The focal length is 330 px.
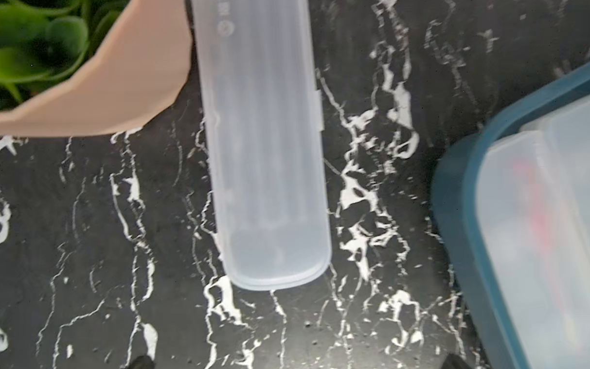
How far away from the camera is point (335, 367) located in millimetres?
236

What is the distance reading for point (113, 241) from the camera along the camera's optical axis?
0.736 ft

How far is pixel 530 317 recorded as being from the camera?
214 millimetres

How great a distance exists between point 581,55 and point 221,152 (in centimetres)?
27.7

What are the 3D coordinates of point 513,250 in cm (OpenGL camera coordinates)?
(14.5, -4.1, -21.3)

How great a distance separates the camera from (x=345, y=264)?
0.775 ft

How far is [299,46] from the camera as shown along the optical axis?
22.1cm

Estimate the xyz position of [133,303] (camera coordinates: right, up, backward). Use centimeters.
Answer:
(-11.1, -7.7, -22.6)

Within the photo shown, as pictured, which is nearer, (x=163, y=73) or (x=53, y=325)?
(x=163, y=73)

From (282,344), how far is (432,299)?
115mm

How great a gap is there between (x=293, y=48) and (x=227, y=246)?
13.1cm

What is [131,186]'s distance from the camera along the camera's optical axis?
0.738 feet

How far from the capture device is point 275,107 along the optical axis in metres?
0.219

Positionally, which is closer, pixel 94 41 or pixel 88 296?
pixel 94 41

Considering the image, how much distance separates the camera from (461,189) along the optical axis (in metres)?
0.168

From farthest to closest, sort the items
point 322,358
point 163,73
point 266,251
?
point 322,358, point 266,251, point 163,73

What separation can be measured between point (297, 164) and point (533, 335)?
0.626ft

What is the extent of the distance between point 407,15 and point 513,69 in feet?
0.292

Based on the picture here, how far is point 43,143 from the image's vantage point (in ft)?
0.722

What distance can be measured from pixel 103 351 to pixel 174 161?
13.1cm

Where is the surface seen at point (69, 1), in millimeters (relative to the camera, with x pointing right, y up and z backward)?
(-77, 59, -114)

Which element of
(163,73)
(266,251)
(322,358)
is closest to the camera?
(163,73)

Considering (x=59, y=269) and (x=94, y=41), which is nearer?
(x=94, y=41)
